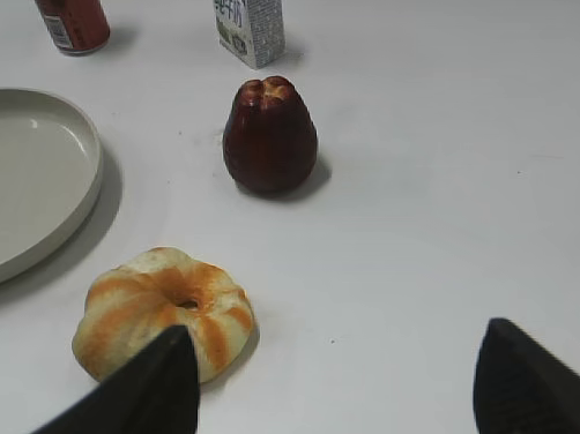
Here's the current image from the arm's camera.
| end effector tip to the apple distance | 31.0 cm |
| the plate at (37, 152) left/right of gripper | left |
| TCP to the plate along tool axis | 36.9 cm |
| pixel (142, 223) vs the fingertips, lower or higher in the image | higher |
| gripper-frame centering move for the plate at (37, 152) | left by 24.1 cm / down by 4.8 cm |
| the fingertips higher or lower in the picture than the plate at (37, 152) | lower |
